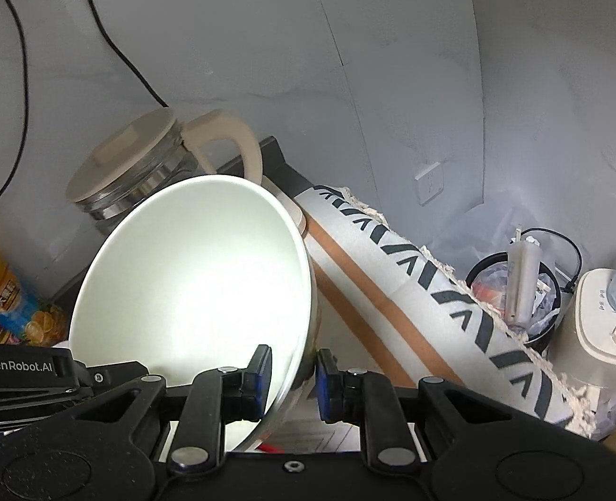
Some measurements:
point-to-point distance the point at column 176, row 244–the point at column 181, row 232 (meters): 0.008
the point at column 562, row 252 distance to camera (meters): 0.766
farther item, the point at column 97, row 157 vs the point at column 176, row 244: point at column 97, row 157
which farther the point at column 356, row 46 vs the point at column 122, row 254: point at column 356, row 46
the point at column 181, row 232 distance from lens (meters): 0.179
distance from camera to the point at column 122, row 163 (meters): 0.284
